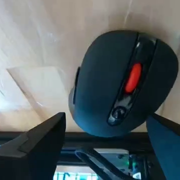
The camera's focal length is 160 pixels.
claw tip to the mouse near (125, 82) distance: 33 mm
